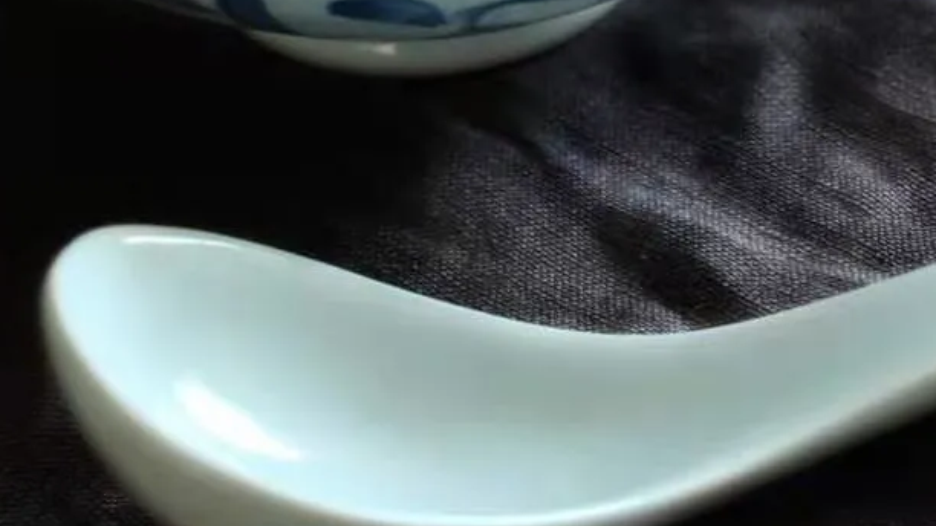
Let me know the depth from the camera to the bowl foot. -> About 13.3 inches
